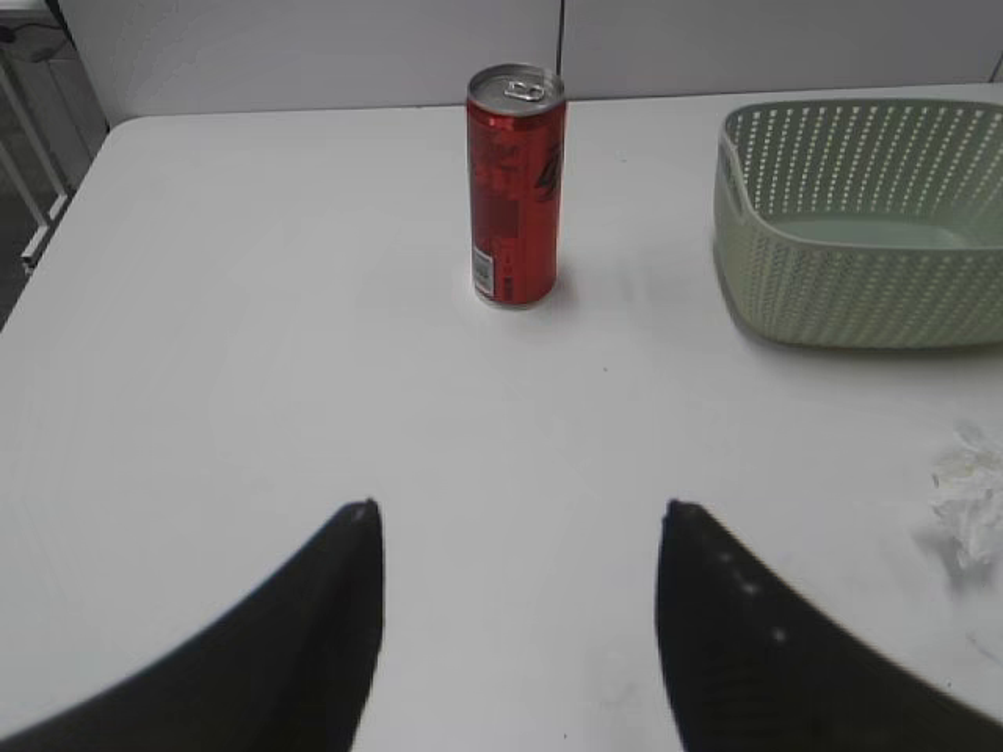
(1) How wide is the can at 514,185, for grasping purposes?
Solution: Roughly 5.1cm.
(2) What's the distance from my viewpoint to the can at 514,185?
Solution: Around 42.8cm.
